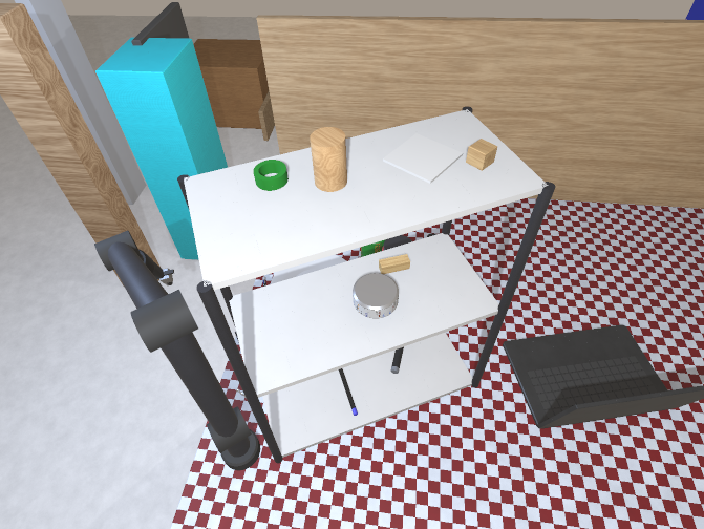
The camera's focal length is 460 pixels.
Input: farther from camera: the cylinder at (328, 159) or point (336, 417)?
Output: I'd go with point (336, 417).
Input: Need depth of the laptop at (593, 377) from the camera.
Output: 106.8 centimeters, roughly.
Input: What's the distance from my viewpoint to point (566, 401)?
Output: Roughly 103.3 centimeters from the viewpoint.
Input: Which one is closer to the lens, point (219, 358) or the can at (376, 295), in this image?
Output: The can at (376, 295) is in front.
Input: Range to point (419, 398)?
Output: 104.6 centimeters, roughly.
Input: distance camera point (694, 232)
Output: I'd estimate 137.2 centimeters.
